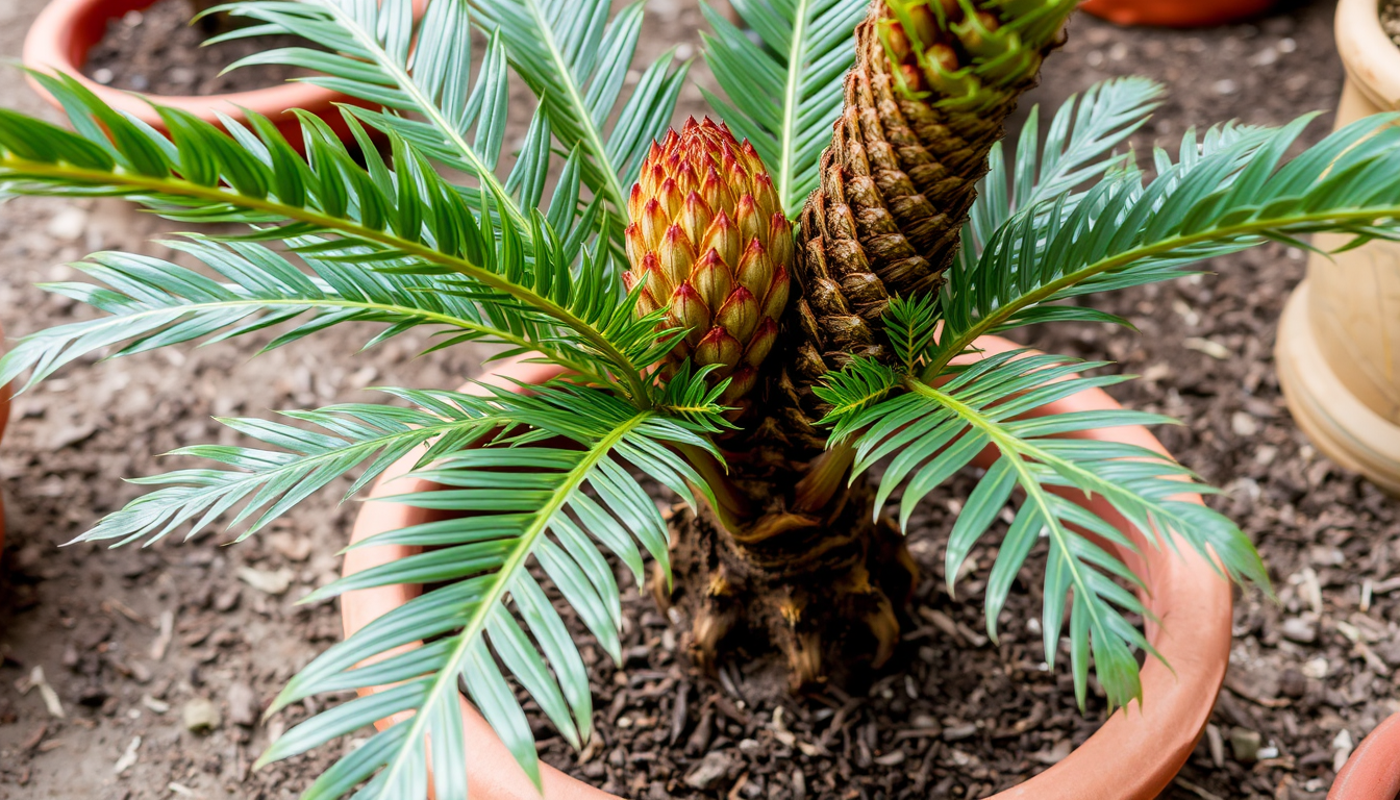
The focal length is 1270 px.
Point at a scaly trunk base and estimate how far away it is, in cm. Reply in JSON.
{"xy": [793, 588], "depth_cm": 61.1}
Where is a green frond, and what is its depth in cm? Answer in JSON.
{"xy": [294, 461], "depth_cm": 49.3}
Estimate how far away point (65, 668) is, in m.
0.738
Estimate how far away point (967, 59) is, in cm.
41.5
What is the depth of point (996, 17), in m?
0.404
